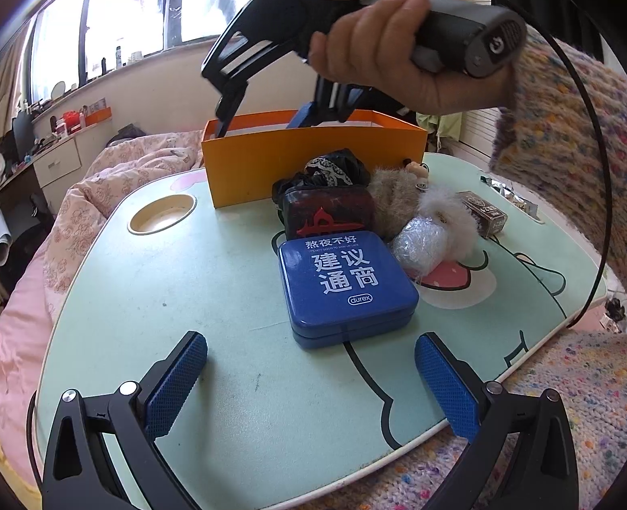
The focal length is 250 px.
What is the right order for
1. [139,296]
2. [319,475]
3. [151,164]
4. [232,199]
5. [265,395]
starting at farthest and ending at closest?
[151,164]
[232,199]
[139,296]
[265,395]
[319,475]

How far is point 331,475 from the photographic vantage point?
2.64 inches

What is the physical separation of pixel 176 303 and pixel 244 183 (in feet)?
0.417

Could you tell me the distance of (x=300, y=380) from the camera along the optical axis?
10.1 centimetres

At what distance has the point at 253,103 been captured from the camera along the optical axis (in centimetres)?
120.2

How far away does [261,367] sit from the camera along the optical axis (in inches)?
4.17

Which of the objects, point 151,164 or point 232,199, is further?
point 151,164

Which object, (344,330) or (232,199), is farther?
(232,199)

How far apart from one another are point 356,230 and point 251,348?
99 millimetres

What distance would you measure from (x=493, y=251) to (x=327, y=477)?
21.0 centimetres

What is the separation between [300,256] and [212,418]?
94 millimetres

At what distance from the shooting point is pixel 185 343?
0.294ft

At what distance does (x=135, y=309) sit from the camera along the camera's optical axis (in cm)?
12.7

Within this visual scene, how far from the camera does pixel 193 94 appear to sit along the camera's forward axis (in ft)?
3.477

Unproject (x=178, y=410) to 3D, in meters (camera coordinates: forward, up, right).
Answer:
(0.069, -0.058, -0.051)

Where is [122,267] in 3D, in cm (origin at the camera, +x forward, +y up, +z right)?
(15.8, -0.9, -15.4)

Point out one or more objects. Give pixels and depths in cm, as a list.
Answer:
- blue tin (345, 286): 11.8 cm
- plastic-wrapped ball (420, 246): 13.8 cm
- dark red-printed case (327, 214): 15.3 cm
- small brown box (484, 212): 19.1 cm
- orange box (257, 159): 20.4 cm
- green lap table (190, 300): 13.6 cm

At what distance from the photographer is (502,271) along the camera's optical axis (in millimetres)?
159
